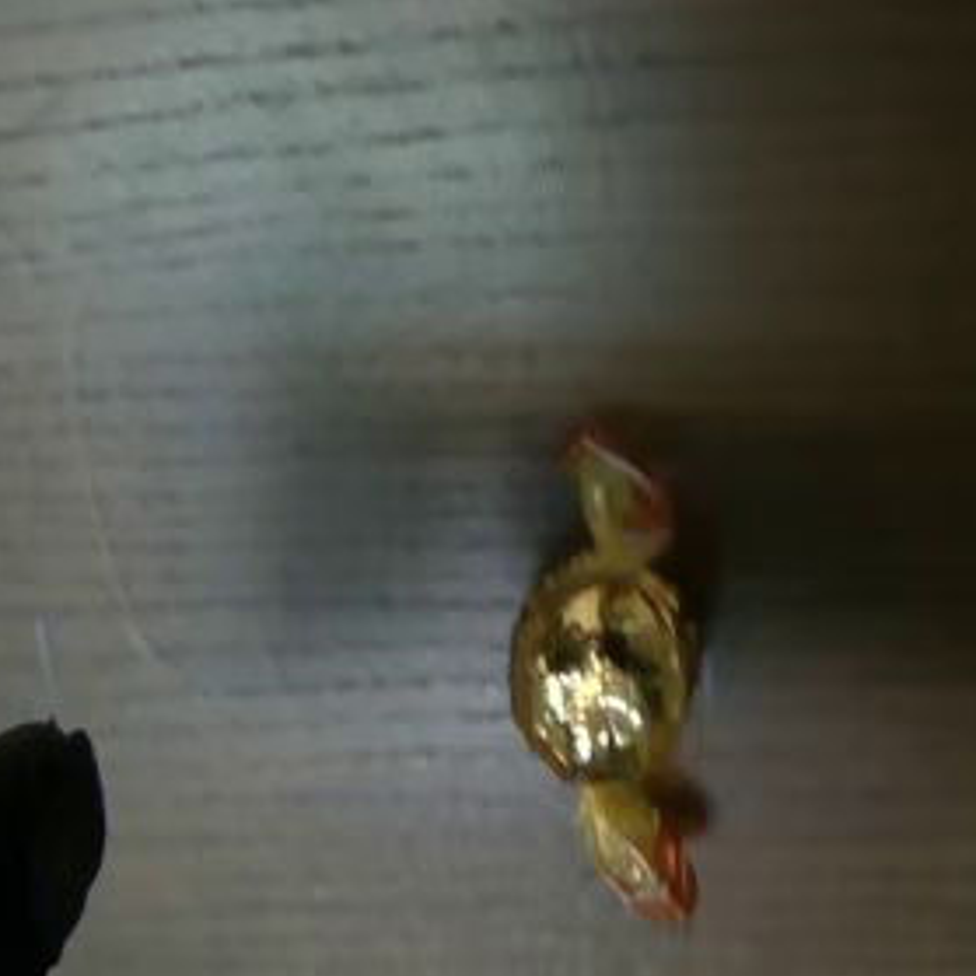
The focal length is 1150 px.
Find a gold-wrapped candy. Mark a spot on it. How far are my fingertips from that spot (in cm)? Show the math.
Where the fingertips would meet: pixel (648, 737), depth ~ 9.9 cm
Gold-wrapped candy: pixel (606, 638), depth ~ 12.1 cm
Forward = object depth - fingertip depth = 12.1 - 9.9 = 2.2 cm
Right of the fingertips ~ -0.4 cm
Down from the fingertips ~ -0.4 cm
Straight-line distance = sqrt(forward**2 + right**2 + down**2) = sqrt(2.2**2 + (-0.4)**2 + (-0.4)**2) = 2.3 cm
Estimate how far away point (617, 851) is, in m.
0.133
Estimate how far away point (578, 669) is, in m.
0.121
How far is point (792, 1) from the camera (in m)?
0.117
